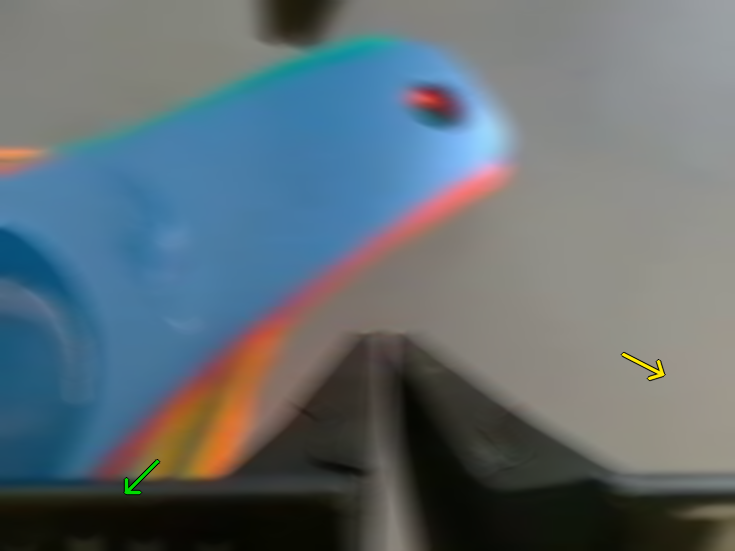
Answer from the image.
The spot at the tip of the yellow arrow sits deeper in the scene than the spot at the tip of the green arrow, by 11.7 centimeters.
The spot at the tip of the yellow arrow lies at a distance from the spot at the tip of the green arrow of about 15.0 centimeters.
